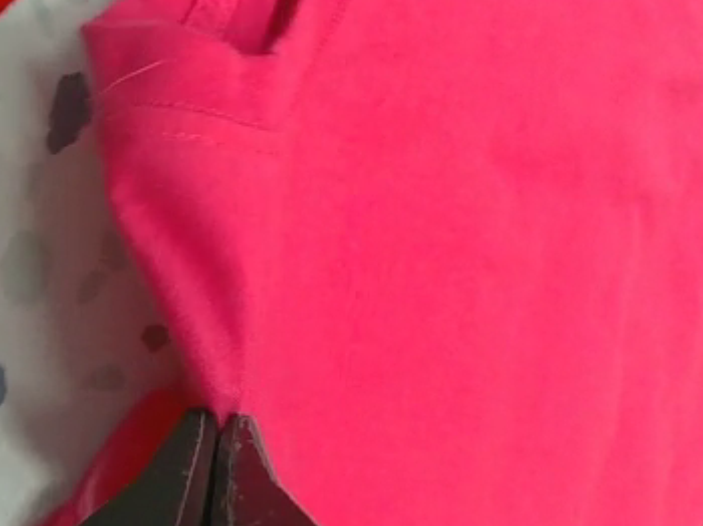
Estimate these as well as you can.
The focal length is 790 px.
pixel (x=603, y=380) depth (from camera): 405 millimeters
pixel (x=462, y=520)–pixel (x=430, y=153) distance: 156 millimeters
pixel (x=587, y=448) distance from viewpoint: 403 millimeters
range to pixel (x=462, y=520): 333 millimeters
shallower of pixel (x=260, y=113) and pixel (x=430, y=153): pixel (x=260, y=113)
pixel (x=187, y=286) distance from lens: 178 millimeters
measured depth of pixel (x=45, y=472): 207 millimeters
